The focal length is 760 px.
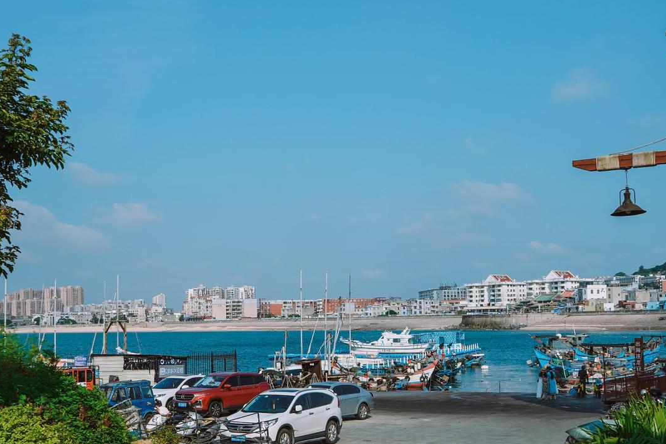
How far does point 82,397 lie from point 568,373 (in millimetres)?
50583

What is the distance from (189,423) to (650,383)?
17.4 metres

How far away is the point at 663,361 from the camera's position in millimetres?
49151

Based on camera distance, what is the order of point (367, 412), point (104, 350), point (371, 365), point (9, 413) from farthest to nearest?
point (371, 365)
point (104, 350)
point (367, 412)
point (9, 413)

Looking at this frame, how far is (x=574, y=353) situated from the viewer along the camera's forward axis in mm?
64807

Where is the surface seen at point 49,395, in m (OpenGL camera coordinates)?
(-5.16, -3.15, -13.56)

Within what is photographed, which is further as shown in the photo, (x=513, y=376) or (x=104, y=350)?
(x=513, y=376)

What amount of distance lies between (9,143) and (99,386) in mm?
15340

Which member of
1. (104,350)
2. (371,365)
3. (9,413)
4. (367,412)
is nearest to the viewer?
(9,413)

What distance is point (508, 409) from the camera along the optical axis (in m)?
29.7

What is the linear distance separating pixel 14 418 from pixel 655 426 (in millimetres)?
9793

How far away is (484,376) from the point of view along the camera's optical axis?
7474 cm

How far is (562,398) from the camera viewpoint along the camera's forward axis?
3395 cm

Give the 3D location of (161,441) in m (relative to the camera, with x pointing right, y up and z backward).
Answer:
(-3.57, -4.56, -15.40)

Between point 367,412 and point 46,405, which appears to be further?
point 367,412

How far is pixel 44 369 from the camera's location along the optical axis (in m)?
14.6

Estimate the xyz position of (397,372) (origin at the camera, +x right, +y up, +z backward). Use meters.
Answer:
(4.83, -11.36, -56.35)

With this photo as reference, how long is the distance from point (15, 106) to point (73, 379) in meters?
5.39

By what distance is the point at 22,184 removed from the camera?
44.0ft

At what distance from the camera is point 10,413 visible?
477 inches

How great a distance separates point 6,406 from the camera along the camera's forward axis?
41.8ft

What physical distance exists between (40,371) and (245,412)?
27.1 ft
